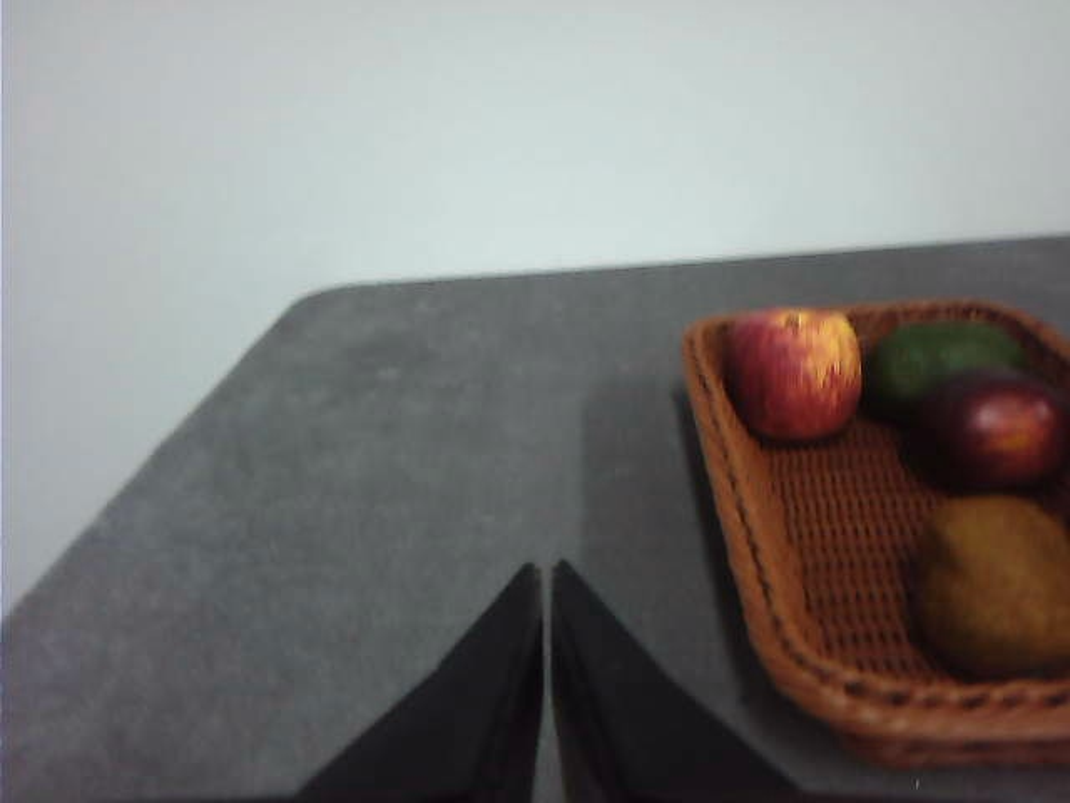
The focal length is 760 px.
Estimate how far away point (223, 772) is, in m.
0.283
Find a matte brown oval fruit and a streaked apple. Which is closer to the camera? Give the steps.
Matte brown oval fruit: at (990, 584), depth ≈ 25.9 cm
Streaked apple: at (794, 372), depth ≈ 38.7 cm
Depths: 25.9 < 38.7
Closer to the camera: matte brown oval fruit
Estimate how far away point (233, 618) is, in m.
0.354
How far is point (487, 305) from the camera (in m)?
0.691
